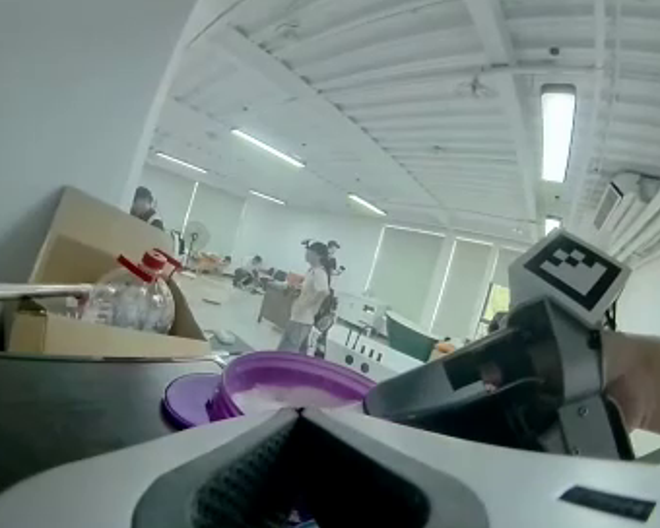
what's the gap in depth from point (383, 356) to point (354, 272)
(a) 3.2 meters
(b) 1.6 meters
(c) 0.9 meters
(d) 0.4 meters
(b)
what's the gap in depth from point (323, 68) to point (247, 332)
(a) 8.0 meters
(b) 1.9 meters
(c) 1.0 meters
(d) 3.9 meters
(b)
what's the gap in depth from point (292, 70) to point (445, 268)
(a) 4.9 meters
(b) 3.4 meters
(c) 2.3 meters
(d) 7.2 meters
(c)
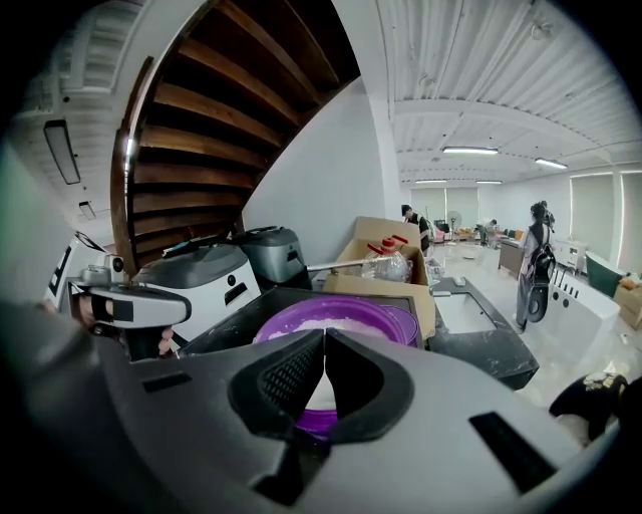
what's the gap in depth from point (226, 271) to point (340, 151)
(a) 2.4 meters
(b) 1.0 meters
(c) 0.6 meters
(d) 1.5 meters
(c)
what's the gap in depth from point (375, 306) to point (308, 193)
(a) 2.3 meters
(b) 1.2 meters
(b)
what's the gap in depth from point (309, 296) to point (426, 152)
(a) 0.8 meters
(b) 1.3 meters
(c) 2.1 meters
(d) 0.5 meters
(c)
